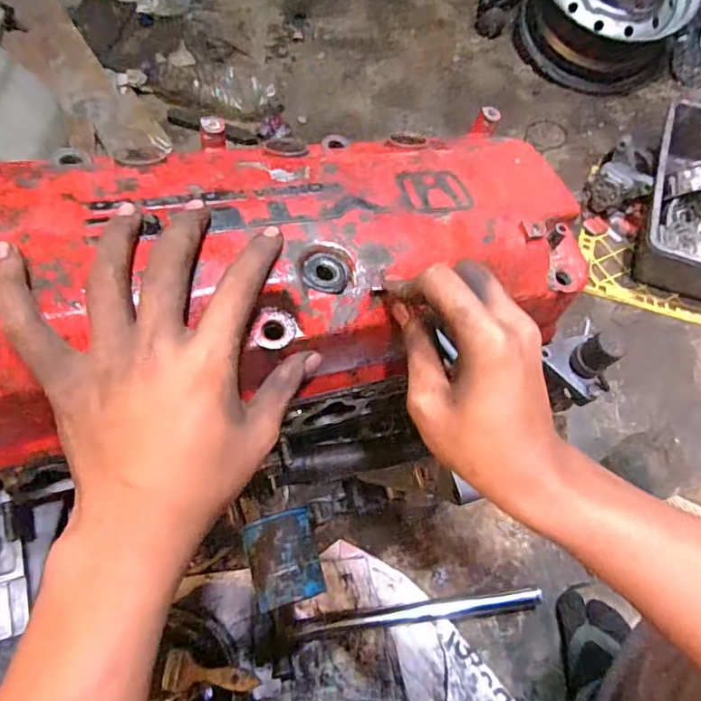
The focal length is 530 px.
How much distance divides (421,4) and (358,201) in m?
1.245

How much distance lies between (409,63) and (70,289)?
1.169 m

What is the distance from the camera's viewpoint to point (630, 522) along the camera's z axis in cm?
25.3

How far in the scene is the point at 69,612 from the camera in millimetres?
226

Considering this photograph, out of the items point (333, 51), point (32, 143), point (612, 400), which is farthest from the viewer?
point (333, 51)

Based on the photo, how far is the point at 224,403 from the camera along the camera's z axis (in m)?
0.254

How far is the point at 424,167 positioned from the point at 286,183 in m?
0.097

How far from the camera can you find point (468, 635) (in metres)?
0.688

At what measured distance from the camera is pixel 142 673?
8.87 inches

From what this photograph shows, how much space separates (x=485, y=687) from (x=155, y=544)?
0.596 metres

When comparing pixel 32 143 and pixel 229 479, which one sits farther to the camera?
pixel 32 143

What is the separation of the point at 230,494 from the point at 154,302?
9.8 centimetres

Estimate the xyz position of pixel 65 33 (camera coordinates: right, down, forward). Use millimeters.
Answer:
(-615, -689, 1246)

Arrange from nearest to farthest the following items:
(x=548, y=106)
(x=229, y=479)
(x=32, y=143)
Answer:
(x=229, y=479)
(x=32, y=143)
(x=548, y=106)

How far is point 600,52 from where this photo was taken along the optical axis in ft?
3.675

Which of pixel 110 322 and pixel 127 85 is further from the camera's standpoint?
pixel 127 85

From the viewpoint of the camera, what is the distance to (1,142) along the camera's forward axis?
0.881 meters

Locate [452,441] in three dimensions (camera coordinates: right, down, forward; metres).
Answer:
(0.054, 0.048, 0.271)

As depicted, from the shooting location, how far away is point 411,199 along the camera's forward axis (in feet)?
1.131

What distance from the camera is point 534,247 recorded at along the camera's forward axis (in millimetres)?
344

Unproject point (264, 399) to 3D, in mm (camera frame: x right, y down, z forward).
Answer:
(-44, 27, 284)

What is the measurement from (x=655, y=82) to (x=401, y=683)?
1290 millimetres

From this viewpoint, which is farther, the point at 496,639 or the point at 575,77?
the point at 575,77
